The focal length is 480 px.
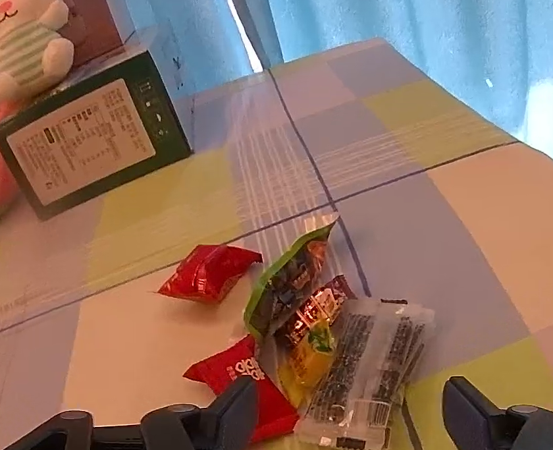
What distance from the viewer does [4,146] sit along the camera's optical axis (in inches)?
19.37

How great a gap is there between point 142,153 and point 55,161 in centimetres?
10.2

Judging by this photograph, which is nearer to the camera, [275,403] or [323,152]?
[275,403]

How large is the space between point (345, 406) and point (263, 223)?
0.197m

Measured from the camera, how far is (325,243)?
0.322 m

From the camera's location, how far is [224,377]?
9.75 inches

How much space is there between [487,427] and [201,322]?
0.254 metres

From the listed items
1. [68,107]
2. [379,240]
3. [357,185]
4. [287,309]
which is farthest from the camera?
[68,107]

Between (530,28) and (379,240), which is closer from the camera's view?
(379,240)

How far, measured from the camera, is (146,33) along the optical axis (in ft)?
1.939

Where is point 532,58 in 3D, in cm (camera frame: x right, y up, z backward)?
(41.9, 29.1, -71.9)

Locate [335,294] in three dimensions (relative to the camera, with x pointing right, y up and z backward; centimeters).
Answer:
(3.3, -3.9, -27.3)

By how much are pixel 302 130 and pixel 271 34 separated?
1.039ft

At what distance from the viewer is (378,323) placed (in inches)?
9.74

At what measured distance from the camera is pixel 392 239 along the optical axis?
1.075 ft

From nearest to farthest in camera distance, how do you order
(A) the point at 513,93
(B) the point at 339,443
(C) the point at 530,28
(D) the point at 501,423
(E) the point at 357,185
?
(D) the point at 501,423
(B) the point at 339,443
(E) the point at 357,185
(C) the point at 530,28
(A) the point at 513,93

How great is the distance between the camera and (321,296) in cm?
27.7

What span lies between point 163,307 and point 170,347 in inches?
1.68

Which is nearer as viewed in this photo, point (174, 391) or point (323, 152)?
point (174, 391)

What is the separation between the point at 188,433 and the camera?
0.301 ft

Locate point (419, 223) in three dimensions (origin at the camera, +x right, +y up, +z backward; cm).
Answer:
(9.8, 0.2, -33.0)

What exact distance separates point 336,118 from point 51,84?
320 mm

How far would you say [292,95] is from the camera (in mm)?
587
